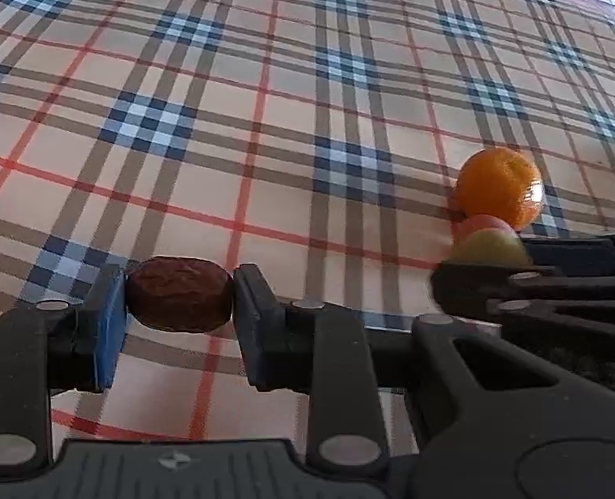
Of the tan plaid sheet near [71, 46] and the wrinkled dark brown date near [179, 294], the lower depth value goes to the wrinkled dark brown date.
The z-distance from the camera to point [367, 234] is 25.5 cm.
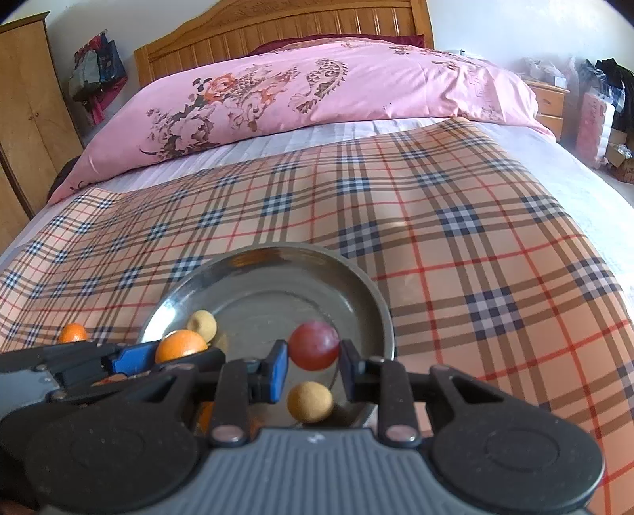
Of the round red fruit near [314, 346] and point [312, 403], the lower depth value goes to the round red fruit near [314, 346].
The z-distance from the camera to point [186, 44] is 134.8 cm.
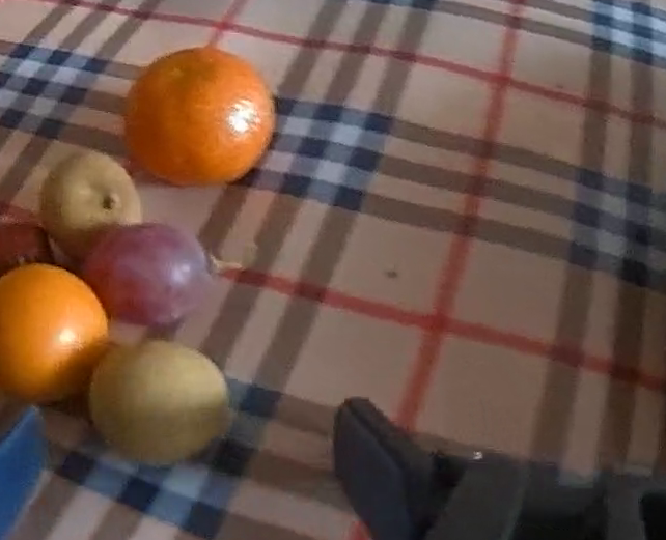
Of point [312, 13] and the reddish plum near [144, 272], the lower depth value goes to the reddish plum near [144, 272].
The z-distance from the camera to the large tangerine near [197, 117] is 20.2 cm.
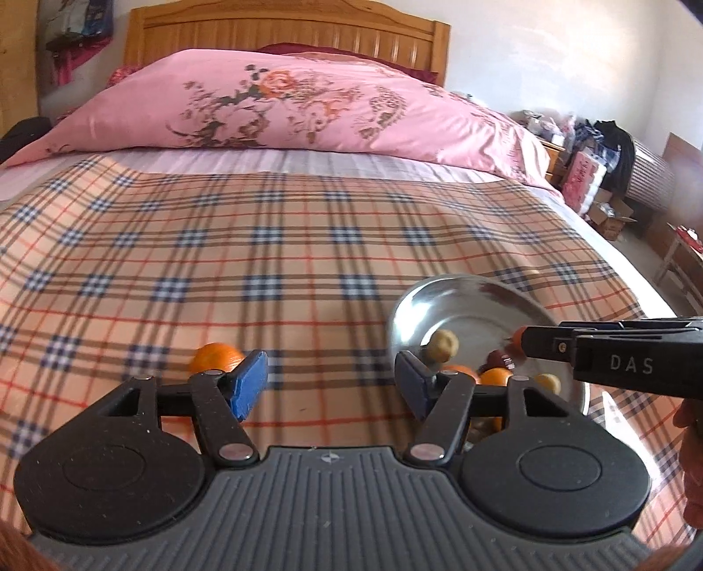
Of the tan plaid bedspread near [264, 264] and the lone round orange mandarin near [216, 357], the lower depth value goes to the lone round orange mandarin.
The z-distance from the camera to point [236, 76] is 65.9 cm.
